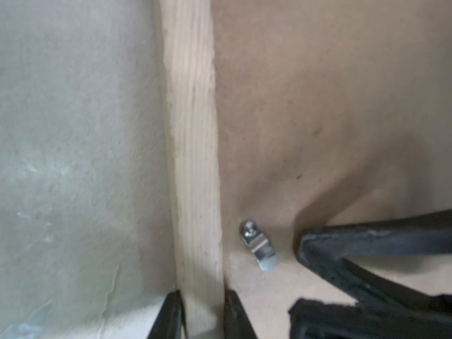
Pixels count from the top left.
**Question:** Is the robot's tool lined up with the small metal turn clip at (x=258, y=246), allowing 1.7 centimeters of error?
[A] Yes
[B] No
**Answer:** [B]

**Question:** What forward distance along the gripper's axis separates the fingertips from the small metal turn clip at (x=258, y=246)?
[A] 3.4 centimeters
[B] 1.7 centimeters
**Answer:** [B]

